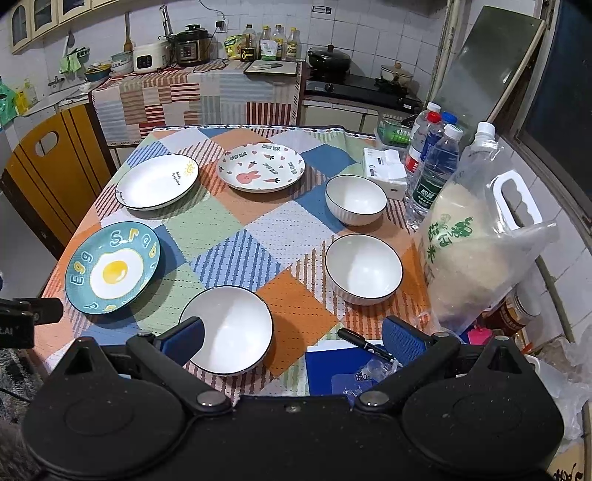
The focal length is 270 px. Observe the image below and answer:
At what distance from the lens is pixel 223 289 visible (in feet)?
1.157

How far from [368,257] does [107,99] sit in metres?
1.771

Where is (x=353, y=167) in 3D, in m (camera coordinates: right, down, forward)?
(0.155, -0.227, 0.654)

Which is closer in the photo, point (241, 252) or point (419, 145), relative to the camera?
point (241, 252)

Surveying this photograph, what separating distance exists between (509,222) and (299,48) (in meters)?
1.700

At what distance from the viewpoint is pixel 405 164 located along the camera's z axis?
575 mm

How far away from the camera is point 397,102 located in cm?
131.1

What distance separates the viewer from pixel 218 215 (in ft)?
1.702

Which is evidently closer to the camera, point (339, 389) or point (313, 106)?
point (339, 389)

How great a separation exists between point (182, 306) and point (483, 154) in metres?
0.506

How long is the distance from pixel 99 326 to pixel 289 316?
0.303m

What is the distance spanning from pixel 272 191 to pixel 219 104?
1122 millimetres

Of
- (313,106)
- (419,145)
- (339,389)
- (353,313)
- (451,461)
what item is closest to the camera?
(451,461)

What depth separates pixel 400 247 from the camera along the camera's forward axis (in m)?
0.494

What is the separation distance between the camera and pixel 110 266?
1.354 feet

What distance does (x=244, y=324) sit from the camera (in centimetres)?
36.2

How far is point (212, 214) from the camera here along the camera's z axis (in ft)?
1.705

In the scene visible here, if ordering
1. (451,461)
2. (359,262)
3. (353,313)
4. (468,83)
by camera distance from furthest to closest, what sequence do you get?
(468,83)
(359,262)
(353,313)
(451,461)

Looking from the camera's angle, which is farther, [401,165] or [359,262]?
[401,165]

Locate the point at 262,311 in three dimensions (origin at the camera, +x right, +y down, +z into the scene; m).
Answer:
(-0.037, 0.067, 0.343)

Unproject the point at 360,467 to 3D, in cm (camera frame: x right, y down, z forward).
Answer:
(1.2, 3.7, 3.8)

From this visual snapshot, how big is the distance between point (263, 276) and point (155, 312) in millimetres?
181

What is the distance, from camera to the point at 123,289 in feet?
1.277
